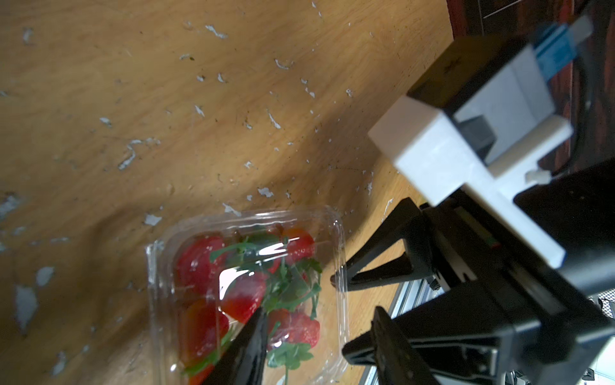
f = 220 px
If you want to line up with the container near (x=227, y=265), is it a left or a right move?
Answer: Left
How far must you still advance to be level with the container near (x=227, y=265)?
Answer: 2.6 centimetres
